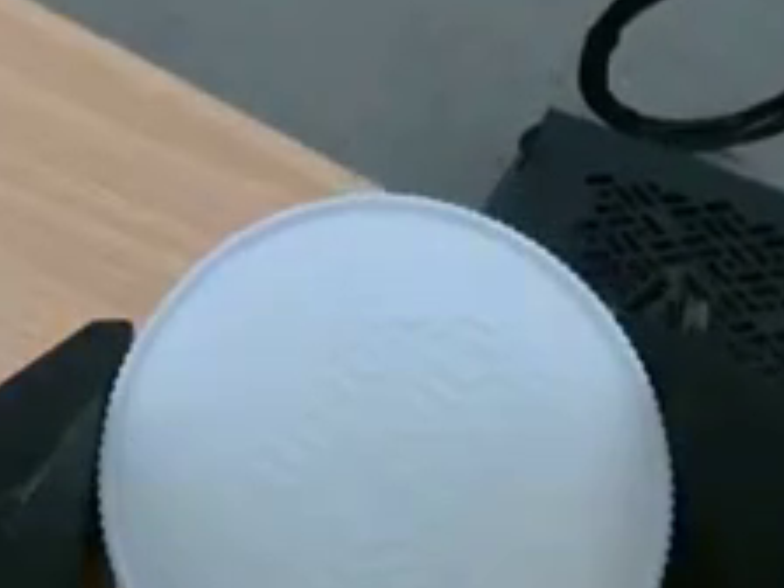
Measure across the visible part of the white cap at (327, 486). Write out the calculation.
True size ≈ 4.4 cm
Edge pixels: (103, 486), (670, 486)
Size in the image = 670 - 103 = 567 px
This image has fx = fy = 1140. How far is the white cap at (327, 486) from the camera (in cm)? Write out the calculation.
Distance = focal length · true size / size in the image = 1140 · 4.4 / 567 = 8.8 cm
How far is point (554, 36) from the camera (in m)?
1.378
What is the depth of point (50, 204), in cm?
17.6
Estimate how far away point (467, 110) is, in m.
1.327
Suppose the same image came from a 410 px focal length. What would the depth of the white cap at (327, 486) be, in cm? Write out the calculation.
Distance = focal length · true size / size in the image = 410 · 4.4 / 567 = 3.2 cm
